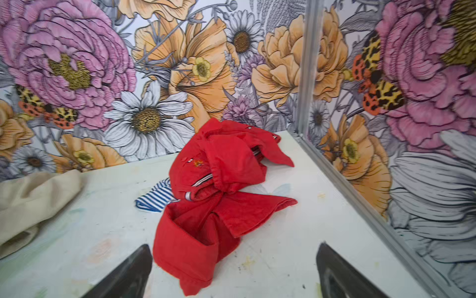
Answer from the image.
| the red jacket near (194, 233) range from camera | 12 inches. |
